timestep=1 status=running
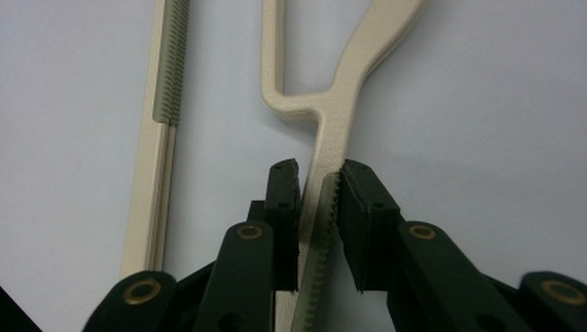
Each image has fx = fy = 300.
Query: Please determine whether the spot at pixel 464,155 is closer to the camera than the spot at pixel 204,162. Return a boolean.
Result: True
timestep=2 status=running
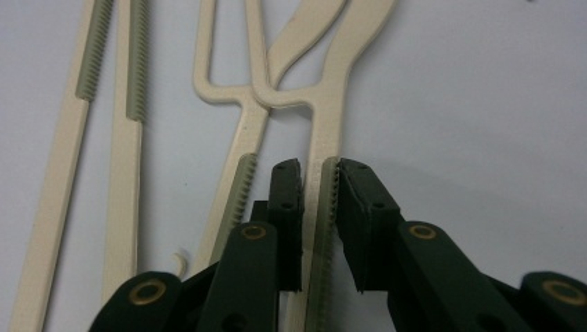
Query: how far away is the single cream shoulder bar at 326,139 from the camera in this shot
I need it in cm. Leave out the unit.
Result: 9.4
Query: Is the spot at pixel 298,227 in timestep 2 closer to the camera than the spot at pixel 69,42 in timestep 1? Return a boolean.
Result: True
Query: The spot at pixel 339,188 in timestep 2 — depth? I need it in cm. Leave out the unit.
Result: 9.0
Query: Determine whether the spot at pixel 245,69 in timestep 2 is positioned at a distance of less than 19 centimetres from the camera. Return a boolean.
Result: True
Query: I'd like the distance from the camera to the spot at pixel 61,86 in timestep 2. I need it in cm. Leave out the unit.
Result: 13.7
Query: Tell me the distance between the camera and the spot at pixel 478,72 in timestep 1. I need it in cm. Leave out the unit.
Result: 10.9
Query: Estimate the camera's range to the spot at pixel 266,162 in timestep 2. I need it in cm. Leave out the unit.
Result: 9.9
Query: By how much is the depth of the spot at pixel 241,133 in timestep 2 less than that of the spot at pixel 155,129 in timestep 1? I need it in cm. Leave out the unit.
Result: 2.1
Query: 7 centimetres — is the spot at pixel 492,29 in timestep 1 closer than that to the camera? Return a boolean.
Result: False
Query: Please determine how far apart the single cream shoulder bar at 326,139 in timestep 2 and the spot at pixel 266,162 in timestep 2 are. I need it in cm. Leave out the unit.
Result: 2.1
